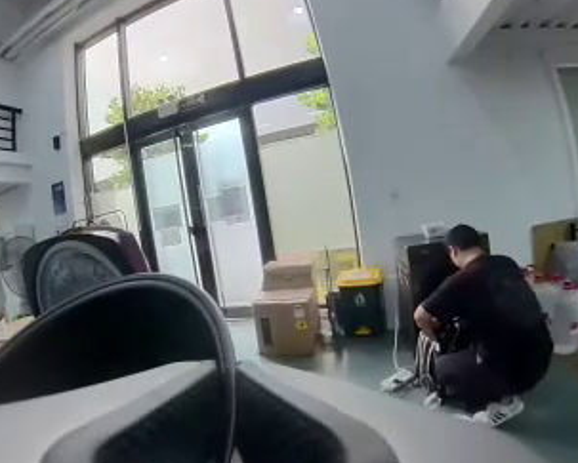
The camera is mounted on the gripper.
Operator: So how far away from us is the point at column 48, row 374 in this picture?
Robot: 17.3 cm.
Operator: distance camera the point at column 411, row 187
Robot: 258.8 cm.
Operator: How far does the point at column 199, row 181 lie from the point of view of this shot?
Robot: 320.5 cm.
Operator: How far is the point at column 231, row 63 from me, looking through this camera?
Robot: 299.1 cm.
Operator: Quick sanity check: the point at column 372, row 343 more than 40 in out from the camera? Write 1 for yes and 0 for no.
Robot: 1
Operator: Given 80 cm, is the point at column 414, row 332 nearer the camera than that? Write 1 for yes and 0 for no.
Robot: 0
